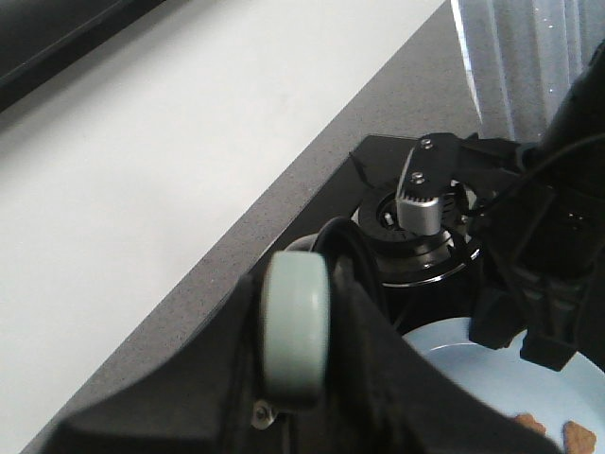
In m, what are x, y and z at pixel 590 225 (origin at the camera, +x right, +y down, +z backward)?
(0.147, 0.010, -0.239)

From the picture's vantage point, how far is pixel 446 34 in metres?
0.878

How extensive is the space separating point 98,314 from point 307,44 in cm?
49.0

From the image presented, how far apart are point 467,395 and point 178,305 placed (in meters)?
0.584

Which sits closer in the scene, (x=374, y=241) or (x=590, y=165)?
(x=590, y=165)

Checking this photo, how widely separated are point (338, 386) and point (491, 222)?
206mm

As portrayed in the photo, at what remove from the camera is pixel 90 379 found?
1.884 feet

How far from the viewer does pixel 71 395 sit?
0.568 metres

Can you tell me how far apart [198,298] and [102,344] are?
12.8 centimetres

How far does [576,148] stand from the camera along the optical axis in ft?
0.741

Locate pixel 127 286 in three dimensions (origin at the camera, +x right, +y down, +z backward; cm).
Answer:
(-22.4, 10.2, -59.3)

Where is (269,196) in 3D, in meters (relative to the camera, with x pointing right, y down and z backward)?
(-0.052, -0.015, -0.719)

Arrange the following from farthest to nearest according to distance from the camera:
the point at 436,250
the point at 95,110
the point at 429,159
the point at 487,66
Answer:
the point at 487,66, the point at 95,110, the point at 436,250, the point at 429,159

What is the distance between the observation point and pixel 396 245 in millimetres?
488

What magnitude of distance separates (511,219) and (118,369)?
0.496 m

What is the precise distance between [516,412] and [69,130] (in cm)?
49.2

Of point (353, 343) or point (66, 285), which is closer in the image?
point (353, 343)

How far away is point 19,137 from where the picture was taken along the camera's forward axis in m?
0.472

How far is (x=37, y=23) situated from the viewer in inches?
16.70

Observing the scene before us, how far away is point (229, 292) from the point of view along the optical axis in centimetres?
58.3

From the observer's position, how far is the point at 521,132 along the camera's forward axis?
1.938 ft

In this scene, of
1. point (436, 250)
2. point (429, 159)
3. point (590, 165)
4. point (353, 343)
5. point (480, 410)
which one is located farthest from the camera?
point (436, 250)

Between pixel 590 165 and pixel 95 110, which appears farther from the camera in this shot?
pixel 95 110
